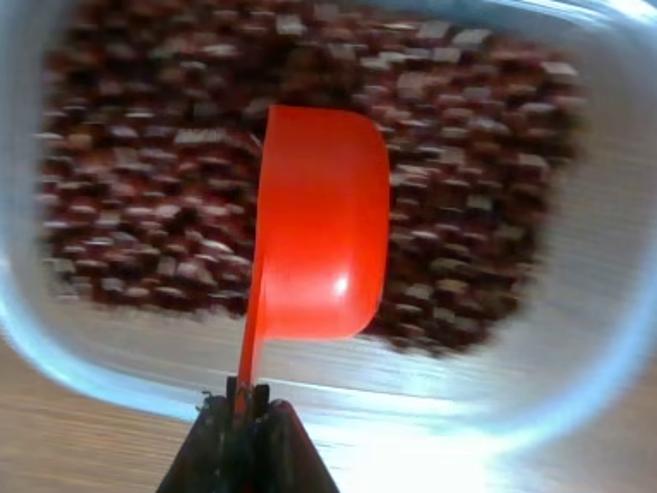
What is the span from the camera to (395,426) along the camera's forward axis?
9.18 inches

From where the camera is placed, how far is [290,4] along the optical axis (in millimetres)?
133

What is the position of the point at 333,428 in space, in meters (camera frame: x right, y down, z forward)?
(0.001, 0.073, 0.231)

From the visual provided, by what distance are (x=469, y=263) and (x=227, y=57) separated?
0.089 m

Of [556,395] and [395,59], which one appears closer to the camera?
[395,59]

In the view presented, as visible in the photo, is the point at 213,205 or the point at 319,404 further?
the point at 319,404

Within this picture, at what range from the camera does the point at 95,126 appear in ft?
0.419

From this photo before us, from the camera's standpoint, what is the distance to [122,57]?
0.124m

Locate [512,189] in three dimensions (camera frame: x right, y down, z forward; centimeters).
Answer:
(5.1, -1.6, 16.4)

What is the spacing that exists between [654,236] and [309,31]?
0.153 meters

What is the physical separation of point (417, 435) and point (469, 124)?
13.5cm

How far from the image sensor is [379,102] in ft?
0.487

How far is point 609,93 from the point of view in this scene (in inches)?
7.78

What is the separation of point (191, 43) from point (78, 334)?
131mm

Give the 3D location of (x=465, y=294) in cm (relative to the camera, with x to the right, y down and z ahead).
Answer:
(3.9, 1.4, 16.8)

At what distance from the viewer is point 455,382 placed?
9.00 inches

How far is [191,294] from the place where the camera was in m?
0.149

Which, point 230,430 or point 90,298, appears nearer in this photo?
point 230,430

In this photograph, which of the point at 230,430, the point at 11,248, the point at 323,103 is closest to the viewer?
the point at 230,430

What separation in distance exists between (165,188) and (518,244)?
10.1 cm

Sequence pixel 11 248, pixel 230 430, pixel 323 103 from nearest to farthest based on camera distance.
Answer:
pixel 230 430 < pixel 323 103 < pixel 11 248

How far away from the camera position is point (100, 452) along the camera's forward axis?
0.738ft
